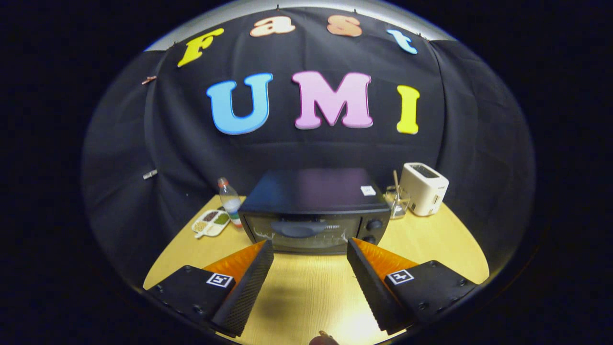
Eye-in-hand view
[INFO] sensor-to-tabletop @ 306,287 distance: 27 cm
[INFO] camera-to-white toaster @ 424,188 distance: 47 cm
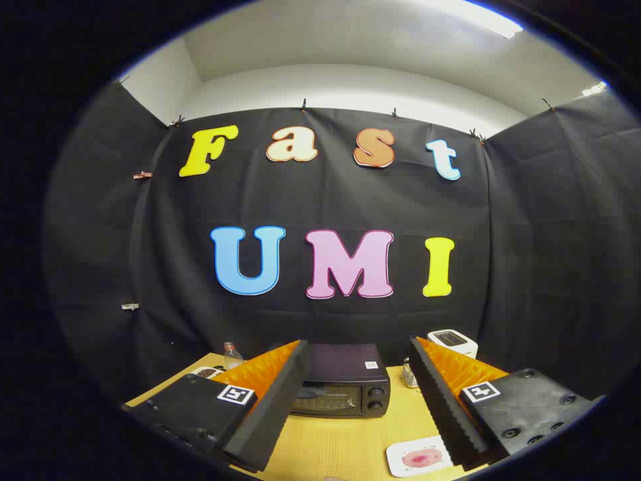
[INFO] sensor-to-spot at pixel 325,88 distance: 89 cm
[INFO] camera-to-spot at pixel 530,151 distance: 55 cm
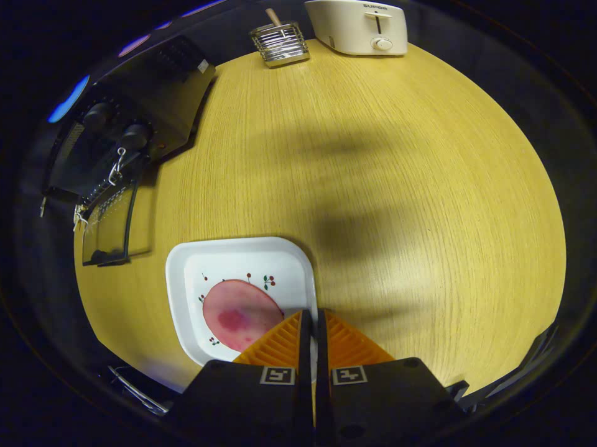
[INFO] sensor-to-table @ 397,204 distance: 15 cm
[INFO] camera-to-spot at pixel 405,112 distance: 16 cm
